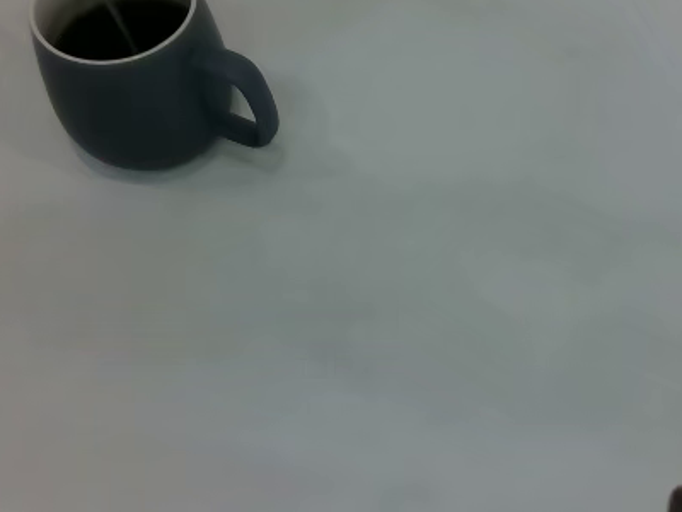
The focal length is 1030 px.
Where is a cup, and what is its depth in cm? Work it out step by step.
Location: (144, 111)
Endpoints: (51, 102), (217, 32)
Size in the image = √((217 − 51)² + (102 − 32)²) = 180 px
True size ≈ 9.2 cm
Depth = focal length × true size ÷ size in the image = 1030 × 9.2 ÷ 180 = 52.6 cm
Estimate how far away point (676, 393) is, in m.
0.510
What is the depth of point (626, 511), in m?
0.480
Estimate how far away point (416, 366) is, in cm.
51.5
